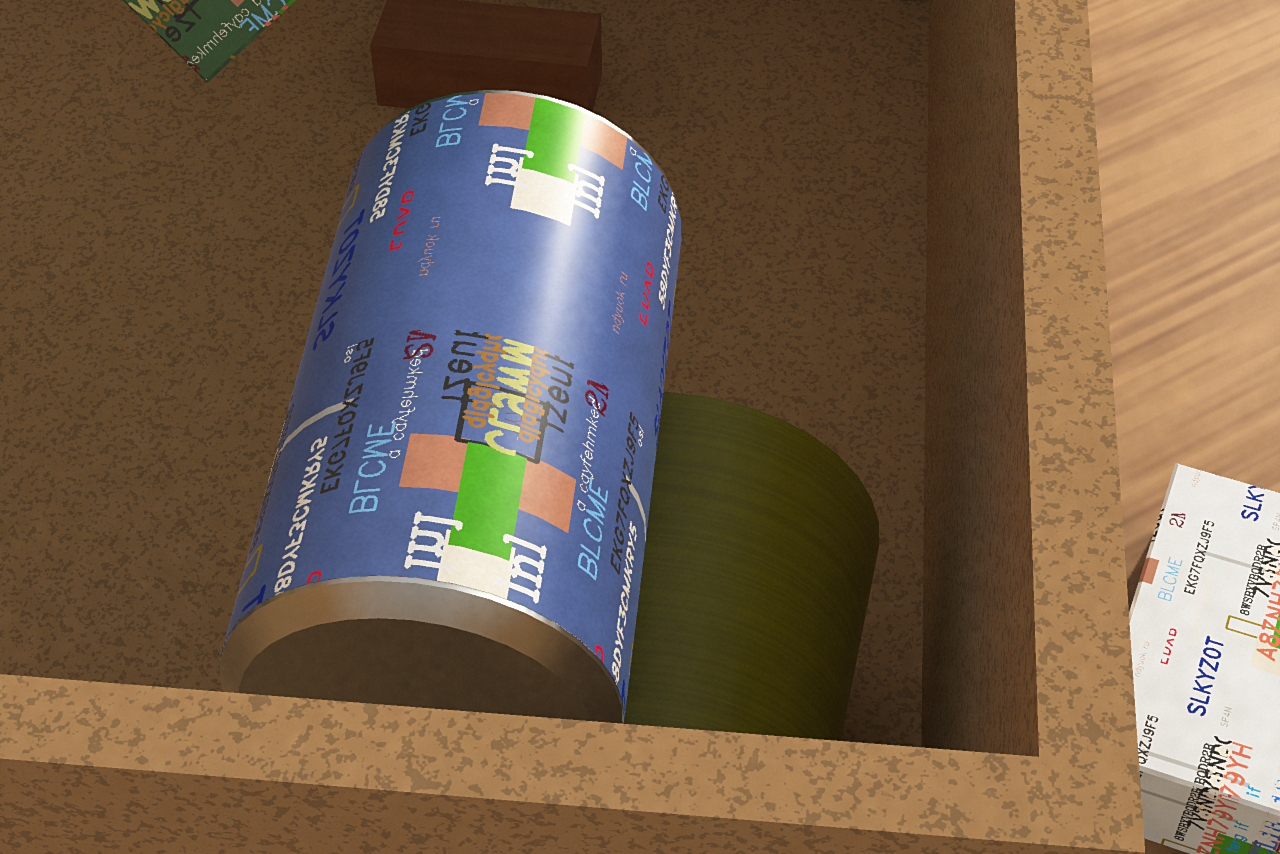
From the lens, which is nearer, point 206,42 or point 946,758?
point 946,758

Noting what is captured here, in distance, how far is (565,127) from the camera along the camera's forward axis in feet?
1.28

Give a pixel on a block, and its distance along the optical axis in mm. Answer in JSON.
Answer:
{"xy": [484, 51], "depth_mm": 596}

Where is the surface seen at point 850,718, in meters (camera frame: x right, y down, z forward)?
(0.047, 0.066, 0.476)

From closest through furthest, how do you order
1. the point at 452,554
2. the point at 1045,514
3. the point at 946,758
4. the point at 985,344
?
the point at 946,758, the point at 1045,514, the point at 452,554, the point at 985,344

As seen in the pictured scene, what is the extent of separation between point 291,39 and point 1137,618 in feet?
1.03

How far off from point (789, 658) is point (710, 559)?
2.4 centimetres

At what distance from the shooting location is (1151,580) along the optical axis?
0.47 meters

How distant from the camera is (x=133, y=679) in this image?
484mm

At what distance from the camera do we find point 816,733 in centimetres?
40.2

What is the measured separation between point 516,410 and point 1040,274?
0.09m

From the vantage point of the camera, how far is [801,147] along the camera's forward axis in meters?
0.60

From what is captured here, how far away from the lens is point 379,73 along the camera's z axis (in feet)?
1.99

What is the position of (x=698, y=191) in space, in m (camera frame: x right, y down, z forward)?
(0.016, -0.066, 0.590)

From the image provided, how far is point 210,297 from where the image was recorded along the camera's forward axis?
564mm

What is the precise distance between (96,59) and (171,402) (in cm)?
14.3

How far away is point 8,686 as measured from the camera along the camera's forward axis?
283 mm

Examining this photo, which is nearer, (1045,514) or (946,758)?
(946,758)
